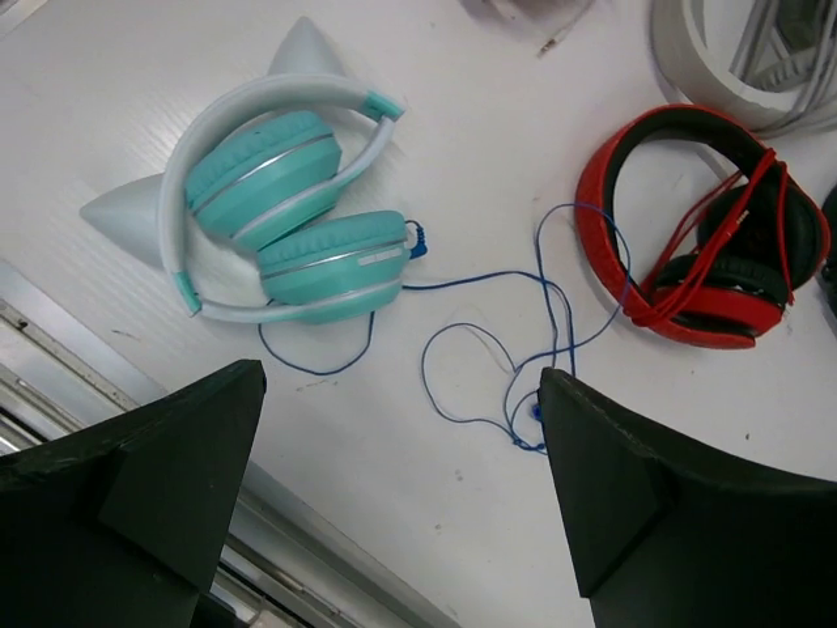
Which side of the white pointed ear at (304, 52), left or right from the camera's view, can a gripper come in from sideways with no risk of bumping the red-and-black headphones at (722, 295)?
left
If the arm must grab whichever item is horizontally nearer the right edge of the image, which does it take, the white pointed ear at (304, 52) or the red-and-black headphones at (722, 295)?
the red-and-black headphones
